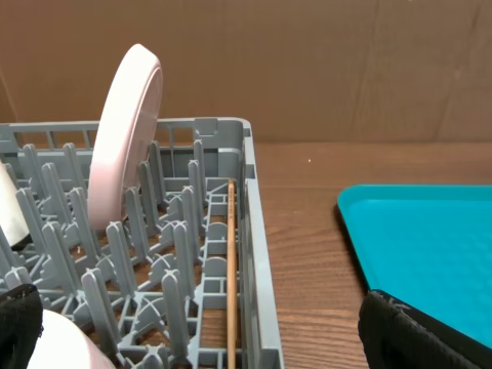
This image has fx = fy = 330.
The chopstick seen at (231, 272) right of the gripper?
yes
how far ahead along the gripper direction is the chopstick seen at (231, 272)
Looks like 16.1 centimeters.
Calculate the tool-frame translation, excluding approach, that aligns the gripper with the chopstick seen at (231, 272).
You'd move 2.5 centimeters right and 12.7 centimeters down.
